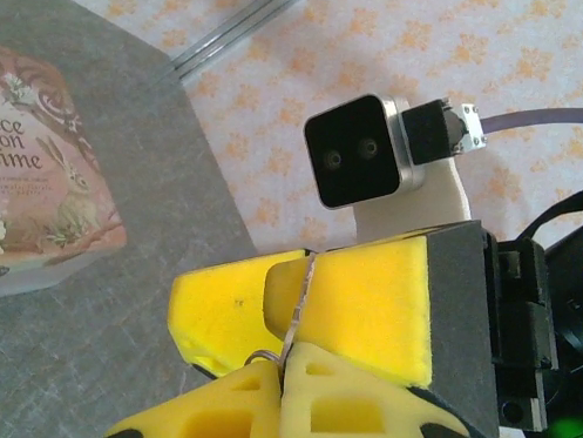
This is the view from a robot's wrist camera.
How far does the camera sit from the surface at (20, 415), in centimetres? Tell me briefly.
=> The distance from the camera to the surface at (20, 415) is 32.0 cm.
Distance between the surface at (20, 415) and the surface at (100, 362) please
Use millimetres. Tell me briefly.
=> Between the surface at (20, 415) and the surface at (100, 362), the distance is 85 mm.
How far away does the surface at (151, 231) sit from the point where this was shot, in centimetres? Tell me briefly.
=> The surface at (151, 231) appears at a camera distance of 55.9 cm.
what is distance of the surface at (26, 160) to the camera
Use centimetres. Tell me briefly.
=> The estimated depth of the surface at (26, 160) from the camera is 31.6 cm.
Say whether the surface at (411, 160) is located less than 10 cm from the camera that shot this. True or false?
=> False.
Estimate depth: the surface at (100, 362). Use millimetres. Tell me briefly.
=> The distance from the camera to the surface at (100, 362) is 402 mm.
